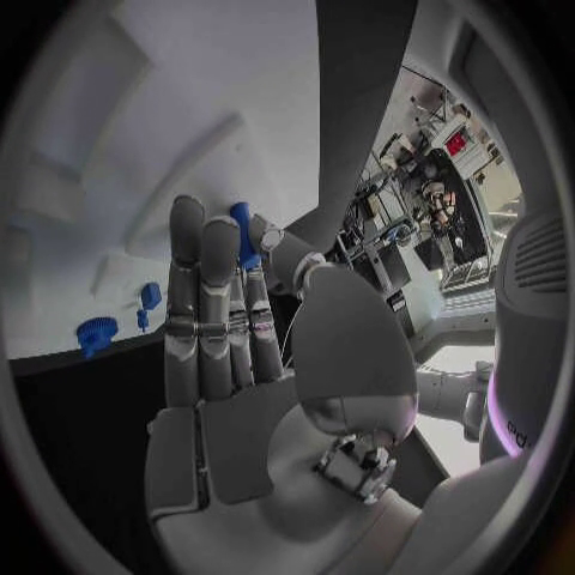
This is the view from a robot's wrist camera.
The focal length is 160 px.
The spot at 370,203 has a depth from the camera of 1197 mm.
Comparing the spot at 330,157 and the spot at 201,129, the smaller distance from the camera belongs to the spot at 201,129.
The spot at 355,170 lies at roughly 190 mm from the camera.
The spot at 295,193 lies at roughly 169 mm from the camera.
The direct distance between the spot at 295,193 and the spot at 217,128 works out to 113 mm.
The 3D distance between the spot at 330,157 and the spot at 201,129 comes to 132 mm.
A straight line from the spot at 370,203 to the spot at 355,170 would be 1283 mm long.
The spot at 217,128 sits 69 mm from the camera.
